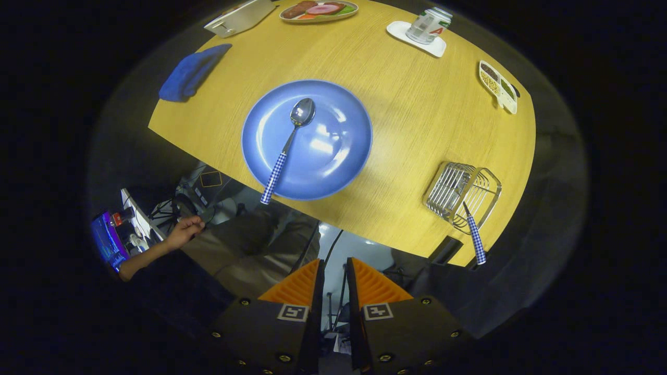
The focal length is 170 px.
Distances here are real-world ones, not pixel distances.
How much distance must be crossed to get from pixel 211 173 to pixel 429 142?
86.5 centimetres

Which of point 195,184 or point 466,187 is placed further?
point 195,184

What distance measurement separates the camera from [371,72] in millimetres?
225

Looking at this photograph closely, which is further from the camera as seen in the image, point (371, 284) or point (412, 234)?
point (412, 234)

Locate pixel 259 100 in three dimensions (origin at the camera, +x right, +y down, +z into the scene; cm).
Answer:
(-11.9, -16.2, 20.1)

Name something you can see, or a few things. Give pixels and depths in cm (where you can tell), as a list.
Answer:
- spoon (287, 146): 24.4 cm
- blue cloth (192, 73)
- wire cutlery holder (461, 194)
- divided dish (497, 86)
- fork (475, 237): 18.5 cm
- blue plate (333, 151): 26.3 cm

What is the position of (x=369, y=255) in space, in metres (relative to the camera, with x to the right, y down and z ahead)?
(0.256, 0.582, 1.305)

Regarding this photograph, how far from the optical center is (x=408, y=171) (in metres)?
0.280

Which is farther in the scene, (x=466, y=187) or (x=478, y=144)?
(x=478, y=144)

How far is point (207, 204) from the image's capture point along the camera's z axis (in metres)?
0.701

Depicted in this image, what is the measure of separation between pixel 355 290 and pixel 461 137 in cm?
35.1

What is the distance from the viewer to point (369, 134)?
23.1 cm

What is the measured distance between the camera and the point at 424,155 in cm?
27.1

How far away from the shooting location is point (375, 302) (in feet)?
0.252

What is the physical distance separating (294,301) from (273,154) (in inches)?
9.61

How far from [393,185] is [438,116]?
0.179 meters

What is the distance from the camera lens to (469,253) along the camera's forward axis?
335 millimetres

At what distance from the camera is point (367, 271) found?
0.114m
